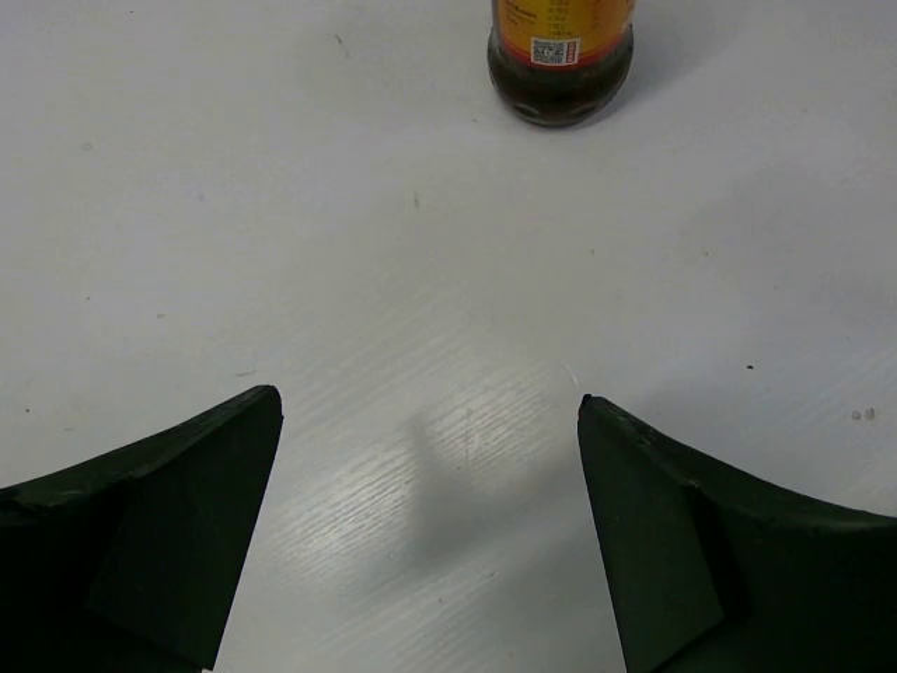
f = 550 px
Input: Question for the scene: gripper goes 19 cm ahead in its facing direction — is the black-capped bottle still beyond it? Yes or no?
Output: no
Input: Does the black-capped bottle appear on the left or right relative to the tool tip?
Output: right
